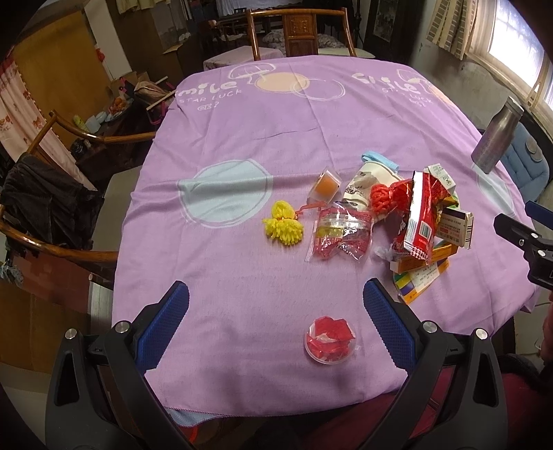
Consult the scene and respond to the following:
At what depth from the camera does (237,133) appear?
407mm

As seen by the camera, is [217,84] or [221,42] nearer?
[217,84]

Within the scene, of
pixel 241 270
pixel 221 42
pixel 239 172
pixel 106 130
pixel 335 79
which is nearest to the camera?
pixel 241 270

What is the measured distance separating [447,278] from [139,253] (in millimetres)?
478

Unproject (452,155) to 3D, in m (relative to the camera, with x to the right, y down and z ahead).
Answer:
(0.389, -0.146, 0.334)

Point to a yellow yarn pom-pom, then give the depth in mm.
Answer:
(283, 227), 271 mm

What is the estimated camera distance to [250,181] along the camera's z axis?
0.33m

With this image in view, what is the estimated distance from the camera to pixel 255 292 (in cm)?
25.6

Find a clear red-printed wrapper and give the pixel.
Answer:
(340, 235)

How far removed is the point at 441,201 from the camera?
0.19 m

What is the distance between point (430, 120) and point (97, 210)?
124.7 cm

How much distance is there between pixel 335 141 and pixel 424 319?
33.7 cm

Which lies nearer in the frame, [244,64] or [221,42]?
[244,64]

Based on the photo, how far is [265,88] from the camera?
19.81 inches

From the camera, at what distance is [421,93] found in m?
0.48

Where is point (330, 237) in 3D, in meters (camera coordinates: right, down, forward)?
(0.066, 0.019, 0.254)

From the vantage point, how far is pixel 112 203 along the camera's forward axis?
70.6cm

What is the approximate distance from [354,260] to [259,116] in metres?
0.36

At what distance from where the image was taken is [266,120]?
422mm
